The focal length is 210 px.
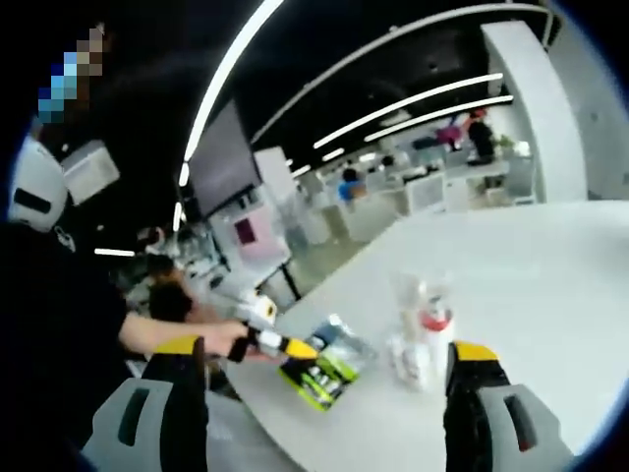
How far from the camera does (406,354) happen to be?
0.821ft

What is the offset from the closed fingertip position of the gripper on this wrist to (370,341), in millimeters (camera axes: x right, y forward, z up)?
(84, 300, -158)

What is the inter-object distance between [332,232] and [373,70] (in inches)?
124.46

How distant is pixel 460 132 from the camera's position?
332.2 cm

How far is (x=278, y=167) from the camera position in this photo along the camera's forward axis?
4649 mm

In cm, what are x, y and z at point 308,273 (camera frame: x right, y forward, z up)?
(-28.0, 302.5, -39.7)

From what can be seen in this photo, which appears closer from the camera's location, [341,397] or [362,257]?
[341,397]

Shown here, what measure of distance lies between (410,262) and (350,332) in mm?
440

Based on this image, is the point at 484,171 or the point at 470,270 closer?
the point at 470,270

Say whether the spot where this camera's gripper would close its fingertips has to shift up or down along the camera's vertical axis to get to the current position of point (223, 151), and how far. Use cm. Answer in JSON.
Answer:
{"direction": "up", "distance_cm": 41.8}

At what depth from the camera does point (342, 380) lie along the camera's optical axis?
0.928 feet

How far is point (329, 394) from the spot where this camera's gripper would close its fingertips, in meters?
0.220

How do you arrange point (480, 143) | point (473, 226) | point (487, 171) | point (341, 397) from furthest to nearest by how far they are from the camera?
point (480, 143), point (487, 171), point (473, 226), point (341, 397)

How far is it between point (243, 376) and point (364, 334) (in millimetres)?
335

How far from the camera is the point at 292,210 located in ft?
14.111

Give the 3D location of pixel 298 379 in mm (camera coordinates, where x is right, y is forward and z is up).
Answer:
(-47, 284, -212)

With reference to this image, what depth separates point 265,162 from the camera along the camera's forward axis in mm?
4500

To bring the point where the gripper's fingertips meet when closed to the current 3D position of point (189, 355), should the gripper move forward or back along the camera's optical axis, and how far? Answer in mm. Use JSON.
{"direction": "back", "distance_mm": 53}

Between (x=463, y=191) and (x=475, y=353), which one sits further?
(x=463, y=191)

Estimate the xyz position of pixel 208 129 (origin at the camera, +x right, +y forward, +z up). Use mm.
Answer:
(-515, 693, 510)

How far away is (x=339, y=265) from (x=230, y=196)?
229.4 centimetres

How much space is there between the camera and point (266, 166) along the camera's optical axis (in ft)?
14.737

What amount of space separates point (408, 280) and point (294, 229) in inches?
166.01

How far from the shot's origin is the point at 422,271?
60.9cm

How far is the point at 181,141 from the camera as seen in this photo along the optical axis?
234.4cm

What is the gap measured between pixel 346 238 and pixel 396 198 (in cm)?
157.5

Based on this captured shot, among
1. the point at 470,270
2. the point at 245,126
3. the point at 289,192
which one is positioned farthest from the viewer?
the point at 289,192
